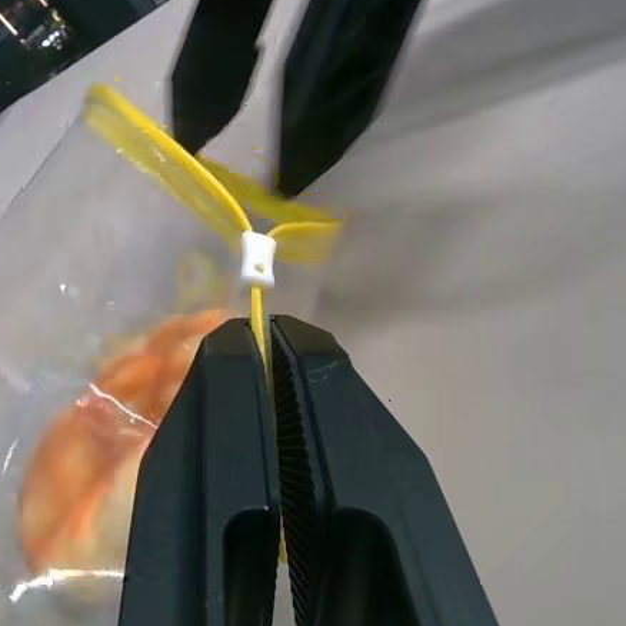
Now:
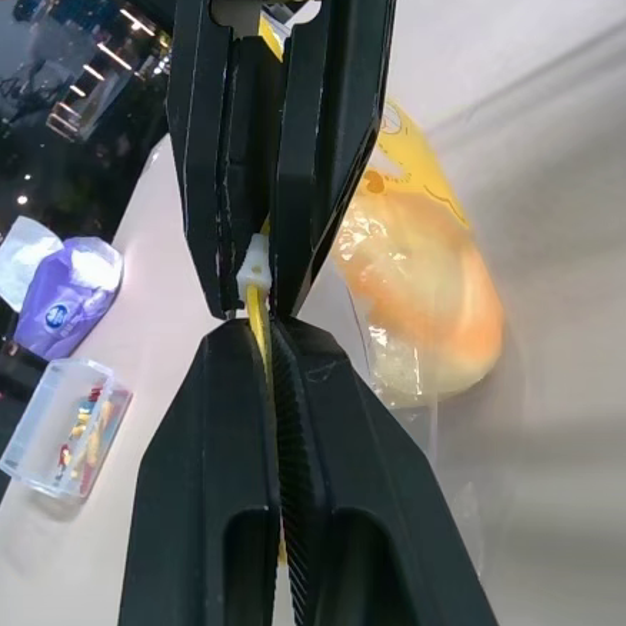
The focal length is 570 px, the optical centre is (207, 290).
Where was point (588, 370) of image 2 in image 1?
hidden
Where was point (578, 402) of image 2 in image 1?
hidden
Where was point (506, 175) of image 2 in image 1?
hidden
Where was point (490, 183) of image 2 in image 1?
hidden
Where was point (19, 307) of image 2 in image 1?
out of view
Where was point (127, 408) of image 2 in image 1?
out of view
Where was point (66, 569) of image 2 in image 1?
out of view
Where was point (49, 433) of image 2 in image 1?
out of view
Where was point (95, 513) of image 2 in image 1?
out of view
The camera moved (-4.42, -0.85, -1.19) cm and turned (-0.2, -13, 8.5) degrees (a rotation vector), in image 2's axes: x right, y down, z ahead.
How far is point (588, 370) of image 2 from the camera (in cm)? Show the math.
In image 1: hidden, so can't triangulate
Estimated depth ≈ 16.6 cm
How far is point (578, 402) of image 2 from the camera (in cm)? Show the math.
In image 1: hidden, so can't triangulate
Estimated depth ≈ 16.4 cm
